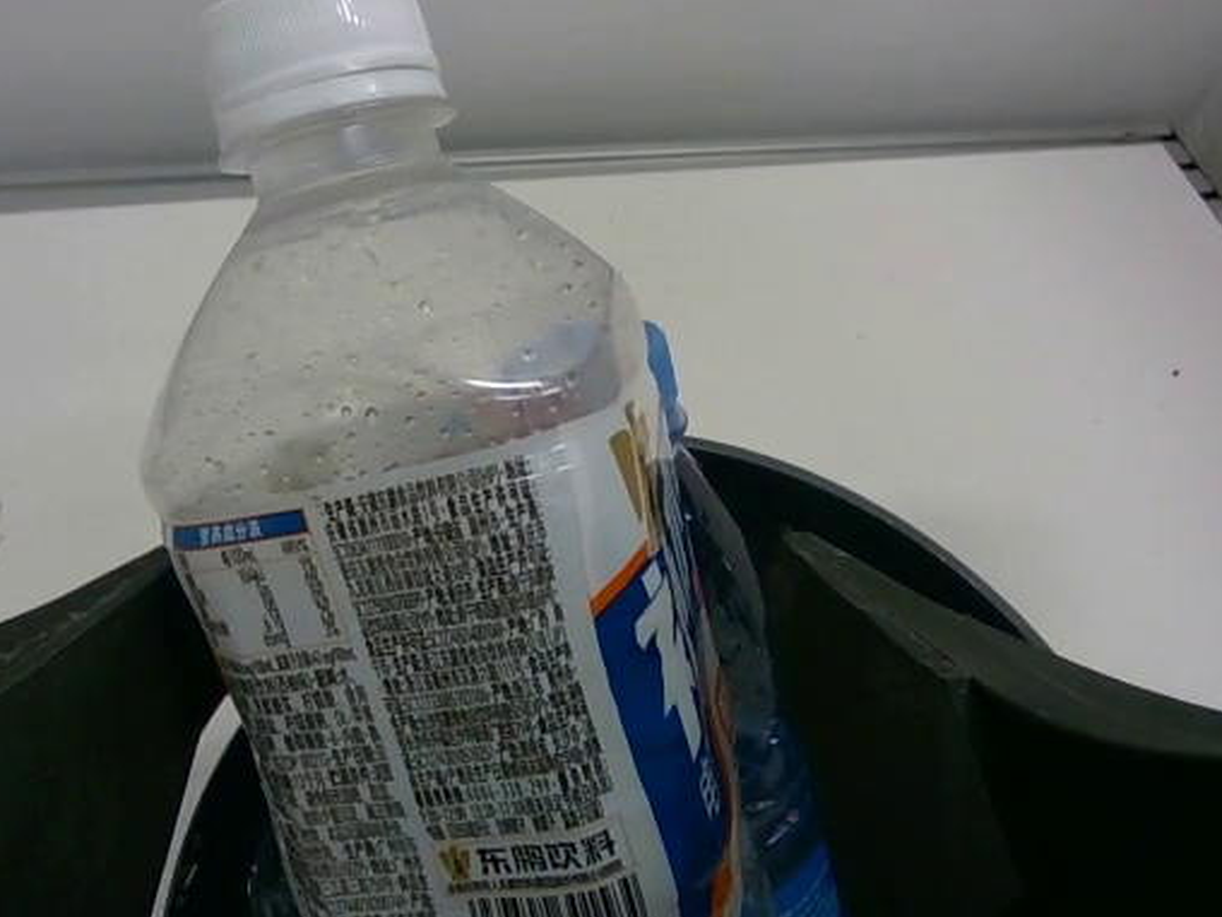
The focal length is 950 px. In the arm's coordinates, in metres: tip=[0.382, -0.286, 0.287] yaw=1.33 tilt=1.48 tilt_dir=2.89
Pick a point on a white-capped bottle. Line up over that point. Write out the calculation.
White-capped bottle: at (410, 458)
Spot straight below the gripper: (495, 554)
Error right in the image ~ -0.013 m
Error up in the image ~ -0.011 m (as if seen from straight overhead; perspective puts the point's pixel above the landing spot)
Image right, in the arm's axes = (cos(yaw), sin(yaw)) = (cos(1.33), sin(1.33)) = (0.238, 0.971)
Image up, in the arm's axes = (-sin(yaw), cos(yaw)) = (-0.971, 0.238)
Move = error right * image right + error up * image up = -0.013 * (0.238, 0.971) + (-0.011) * (-0.971, 0.238) = (0.008, -0.015) m
Goal = tip + move = (0.382, -0.286) + (0.008, -0.015) = (0.390, -0.301) m
Distance to move = sqrt(0.008**2 + (-0.015)**2) = 0.017 m
Lined up before the move (within 0.02 m)? 0.017 < 0.02, so yes
